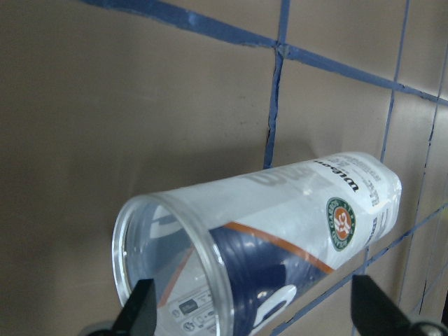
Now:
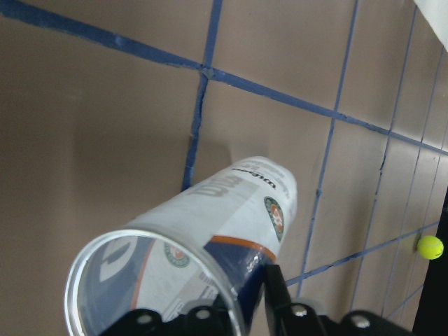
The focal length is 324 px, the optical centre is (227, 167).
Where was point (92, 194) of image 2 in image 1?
hidden
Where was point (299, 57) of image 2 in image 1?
[365, 22]
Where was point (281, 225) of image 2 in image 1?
moved
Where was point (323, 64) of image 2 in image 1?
[386, 29]
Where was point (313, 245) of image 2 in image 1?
hidden
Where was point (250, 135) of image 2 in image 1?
[322, 120]
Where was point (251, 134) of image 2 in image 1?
[323, 119]
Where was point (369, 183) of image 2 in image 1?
[420, 156]
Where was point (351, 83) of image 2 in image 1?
[409, 48]
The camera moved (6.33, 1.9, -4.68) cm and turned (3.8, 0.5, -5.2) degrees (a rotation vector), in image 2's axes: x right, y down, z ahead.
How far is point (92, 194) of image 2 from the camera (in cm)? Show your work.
Match in image 1: hidden, so can't triangulate
Estimated depth ≈ 24.0 cm
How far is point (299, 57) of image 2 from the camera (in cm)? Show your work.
Match in image 1: (365, 22)
Lens distortion: small
Without the rotation = (365, 22) rotated by (-3.8, -0.5, 5.2) degrees = (369, 60)
Shift in x = 369 − 299 = 70 px
Pixels from centre = 369 − 227 = 142 px
Depth = (focal length × move right − pixels from centre × move ahead) / shift = (324 × 6.33 − 142 × (-4.68)) / 70 = (2050.92 − (-664.56)) / 70 = 2715.48 / 70 = 38.8 cm
